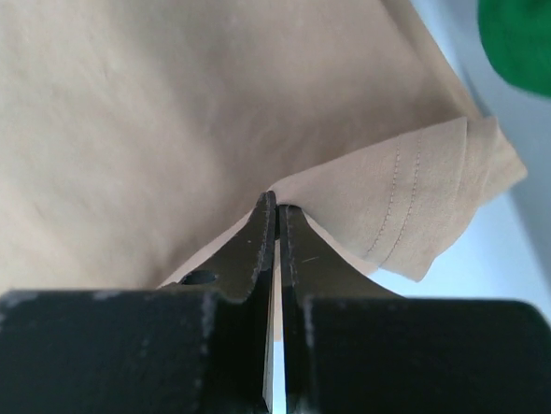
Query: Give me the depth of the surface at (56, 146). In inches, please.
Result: 7.9 inches.
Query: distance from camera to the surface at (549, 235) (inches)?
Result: 7.6 inches.
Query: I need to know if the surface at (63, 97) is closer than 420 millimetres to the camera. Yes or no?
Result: Yes.
